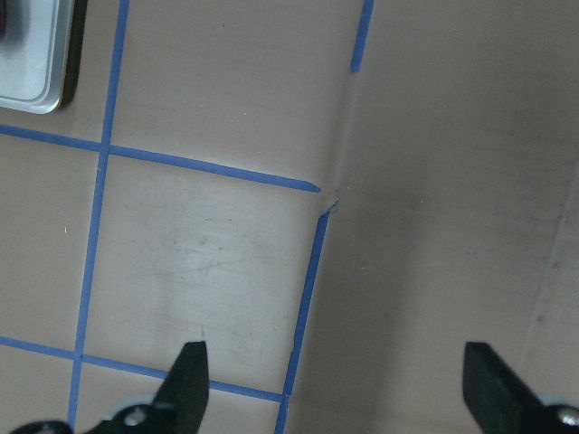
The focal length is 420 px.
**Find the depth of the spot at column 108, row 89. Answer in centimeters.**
43.0 cm

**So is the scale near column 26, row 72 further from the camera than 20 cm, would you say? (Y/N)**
Y

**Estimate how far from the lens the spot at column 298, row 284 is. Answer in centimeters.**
44.6 cm

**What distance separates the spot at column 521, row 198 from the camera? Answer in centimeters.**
42.4 cm

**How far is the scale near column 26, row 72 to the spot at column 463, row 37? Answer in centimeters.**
42.2 cm

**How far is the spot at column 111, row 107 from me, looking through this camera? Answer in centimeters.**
43.2 cm

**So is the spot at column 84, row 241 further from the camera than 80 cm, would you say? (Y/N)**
N

